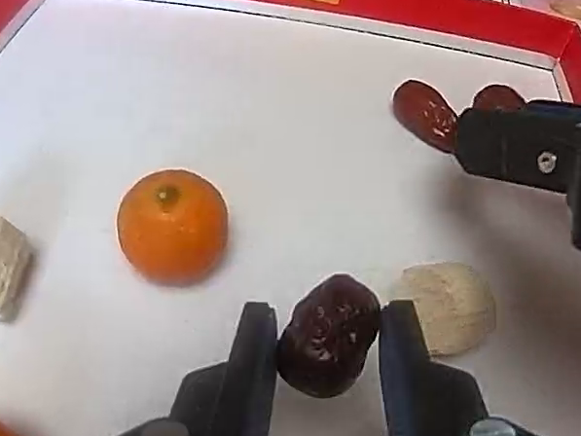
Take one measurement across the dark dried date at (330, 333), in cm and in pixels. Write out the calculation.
True span ≈ 2.5 cm
Edges: (301, 392), (357, 281)
Span in pixels = sqrt((357 - 301)^2 + (392 - 281)^2) = 124 px
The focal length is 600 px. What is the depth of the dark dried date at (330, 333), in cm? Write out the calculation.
Distance = focal length * true span / span in pixels = 600 * 2.5 / 124 = 12.1 cm
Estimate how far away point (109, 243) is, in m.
0.173
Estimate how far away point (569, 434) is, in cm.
14.9
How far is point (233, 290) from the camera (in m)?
0.169
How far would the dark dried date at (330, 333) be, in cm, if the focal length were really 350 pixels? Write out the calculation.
Distance = focal length * true span / span in pixels = 350 * 2.5 / 124 = 7.1 cm
